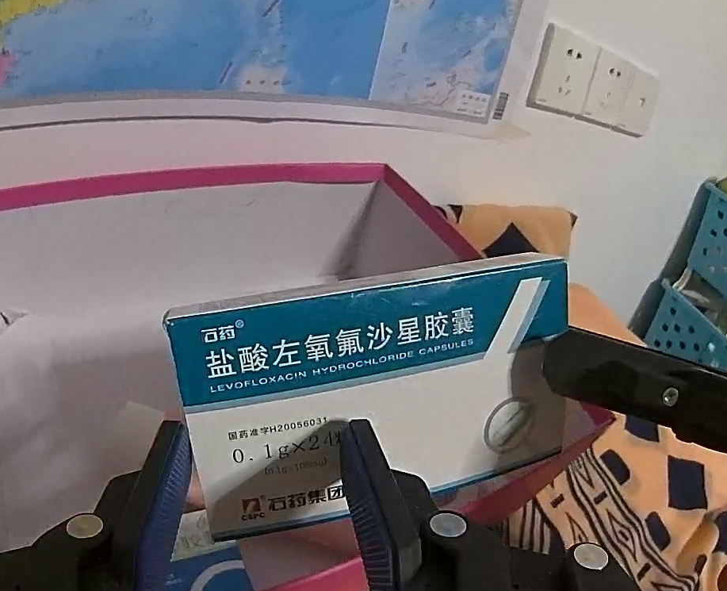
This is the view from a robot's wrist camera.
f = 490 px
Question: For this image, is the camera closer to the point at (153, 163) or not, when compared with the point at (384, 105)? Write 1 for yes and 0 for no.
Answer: 1

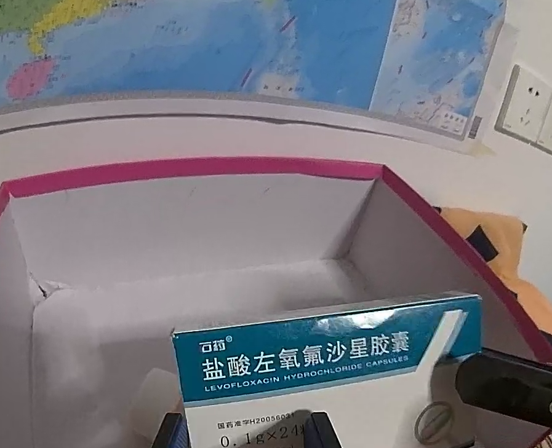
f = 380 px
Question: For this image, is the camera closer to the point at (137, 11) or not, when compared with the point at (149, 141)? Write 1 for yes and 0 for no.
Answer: 1

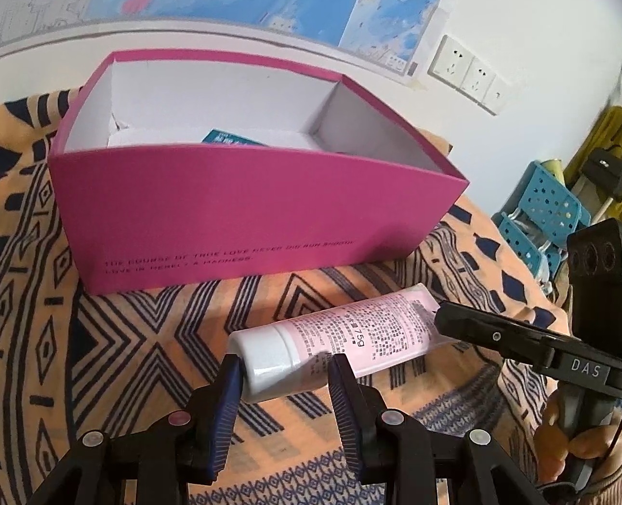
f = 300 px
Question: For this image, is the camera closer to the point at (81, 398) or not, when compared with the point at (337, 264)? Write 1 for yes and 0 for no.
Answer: 1

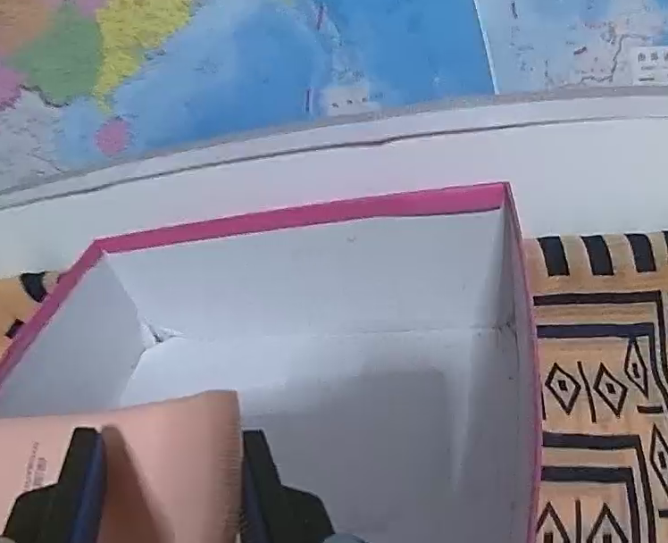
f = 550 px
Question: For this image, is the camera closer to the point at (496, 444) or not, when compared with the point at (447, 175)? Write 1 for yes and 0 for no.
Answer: 1

